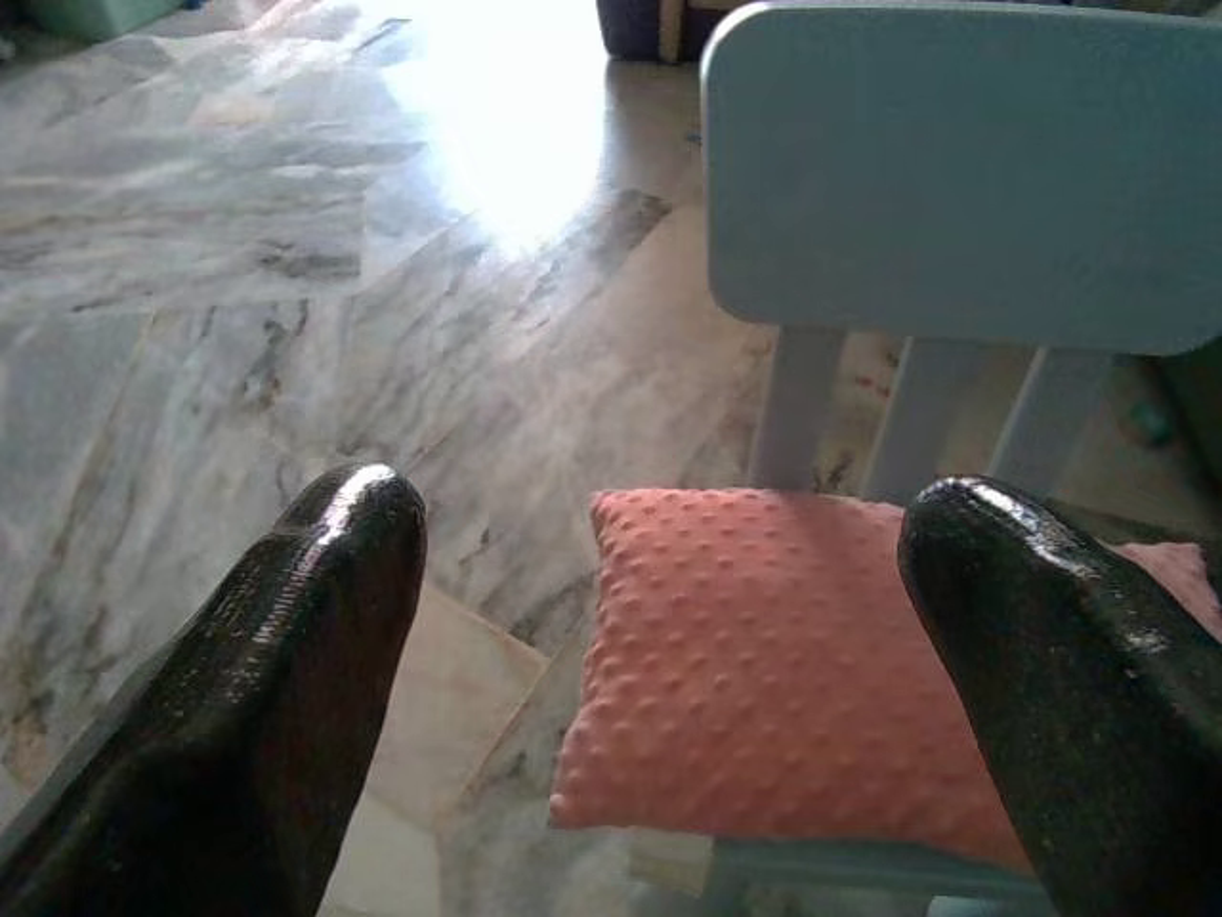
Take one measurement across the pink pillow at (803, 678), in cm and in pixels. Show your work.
True size ≈ 22.5 cm
Opposite edges: (789, 835), (820, 495)
Apparent size = √((820 − 789)² + (835 − 495)²) = 341 px
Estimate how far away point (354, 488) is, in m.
0.092
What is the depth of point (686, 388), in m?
1.117
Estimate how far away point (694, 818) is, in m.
0.434
